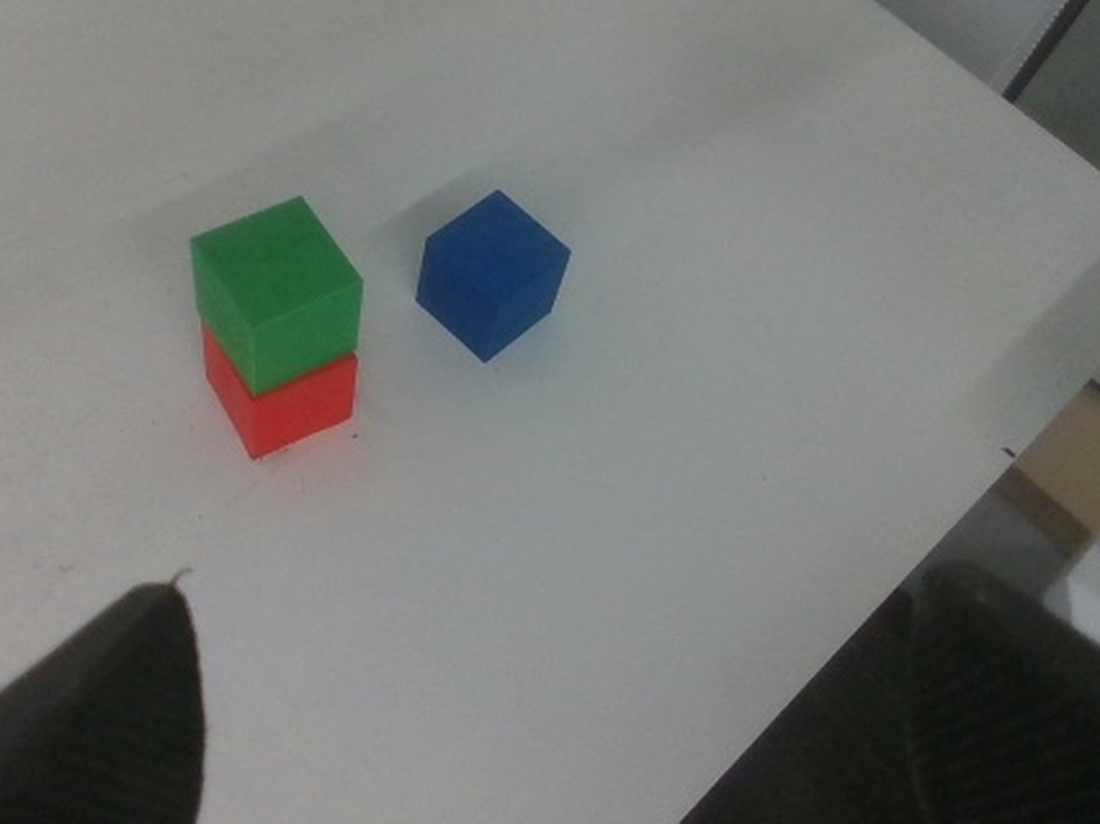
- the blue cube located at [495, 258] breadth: 7 cm.
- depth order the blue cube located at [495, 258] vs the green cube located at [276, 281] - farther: The blue cube.
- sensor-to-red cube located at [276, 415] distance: 50 cm.
